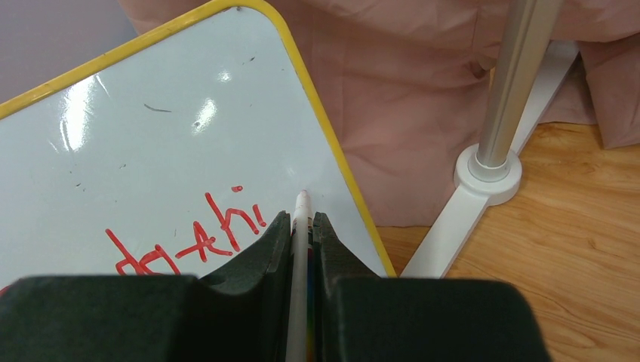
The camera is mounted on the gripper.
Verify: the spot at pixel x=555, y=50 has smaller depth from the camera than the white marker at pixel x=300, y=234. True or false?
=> False.
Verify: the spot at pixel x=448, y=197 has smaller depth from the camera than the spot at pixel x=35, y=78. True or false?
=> True.
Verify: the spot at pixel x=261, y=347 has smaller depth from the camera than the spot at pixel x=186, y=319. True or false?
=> False.
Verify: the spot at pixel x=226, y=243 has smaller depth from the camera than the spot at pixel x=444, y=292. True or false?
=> False.
